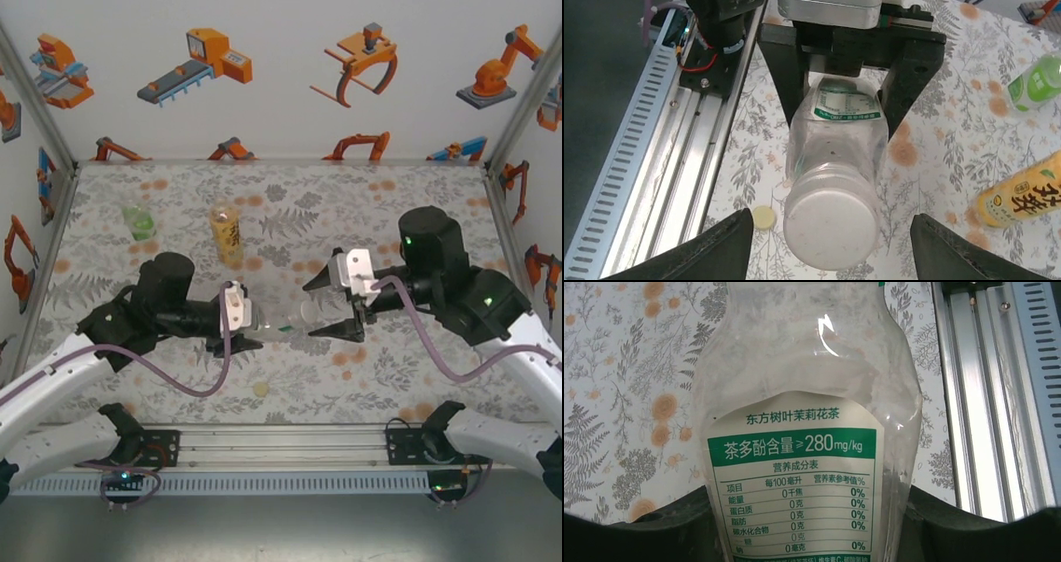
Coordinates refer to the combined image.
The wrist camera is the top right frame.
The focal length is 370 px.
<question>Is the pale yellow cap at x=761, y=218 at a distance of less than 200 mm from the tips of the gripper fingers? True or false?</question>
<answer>false</answer>
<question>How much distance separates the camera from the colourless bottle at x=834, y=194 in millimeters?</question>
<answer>142</answer>
